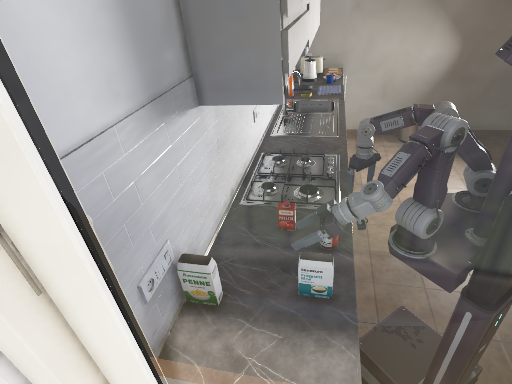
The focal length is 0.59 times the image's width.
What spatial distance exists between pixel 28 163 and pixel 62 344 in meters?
0.343

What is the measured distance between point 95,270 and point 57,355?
0.205m

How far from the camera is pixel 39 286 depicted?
45.6 cm

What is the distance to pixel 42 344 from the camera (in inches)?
18.35

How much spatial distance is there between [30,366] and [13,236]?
0.234 meters

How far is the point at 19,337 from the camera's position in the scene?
0.431m

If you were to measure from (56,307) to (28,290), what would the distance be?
6.5 cm

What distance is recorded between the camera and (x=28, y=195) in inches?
13.70

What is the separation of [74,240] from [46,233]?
3.6 cm

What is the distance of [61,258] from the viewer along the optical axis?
0.404 metres

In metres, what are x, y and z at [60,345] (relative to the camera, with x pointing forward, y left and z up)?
(0.499, 0.317, -0.249)

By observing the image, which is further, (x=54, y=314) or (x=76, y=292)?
(x=54, y=314)

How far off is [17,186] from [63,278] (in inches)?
6.08

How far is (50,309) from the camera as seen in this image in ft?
1.564

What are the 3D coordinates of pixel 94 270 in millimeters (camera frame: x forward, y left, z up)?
(411, 216, -105)

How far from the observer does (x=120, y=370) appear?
566 millimetres

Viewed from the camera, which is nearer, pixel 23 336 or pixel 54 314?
pixel 23 336

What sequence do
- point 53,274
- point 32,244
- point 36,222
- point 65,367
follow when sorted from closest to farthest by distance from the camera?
1. point 36,222
2. point 32,244
3. point 53,274
4. point 65,367

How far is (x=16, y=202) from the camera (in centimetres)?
36.0

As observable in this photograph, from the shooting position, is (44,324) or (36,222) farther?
(44,324)

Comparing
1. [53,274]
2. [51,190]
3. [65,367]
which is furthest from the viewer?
[65,367]

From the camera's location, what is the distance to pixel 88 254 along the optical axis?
1.309 feet

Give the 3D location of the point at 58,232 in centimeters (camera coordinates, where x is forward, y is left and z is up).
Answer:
(37.4, 24.0, -4.9)
